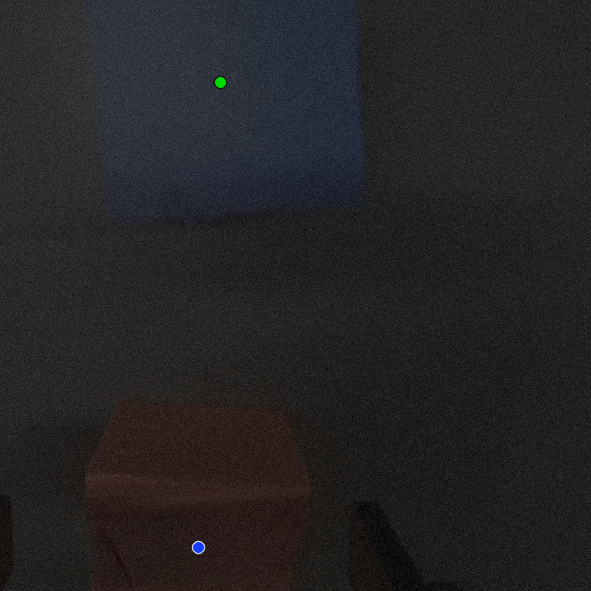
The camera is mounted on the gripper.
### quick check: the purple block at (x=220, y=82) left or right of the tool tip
right

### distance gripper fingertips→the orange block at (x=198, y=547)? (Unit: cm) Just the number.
1.7

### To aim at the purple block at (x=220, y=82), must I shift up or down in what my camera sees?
up

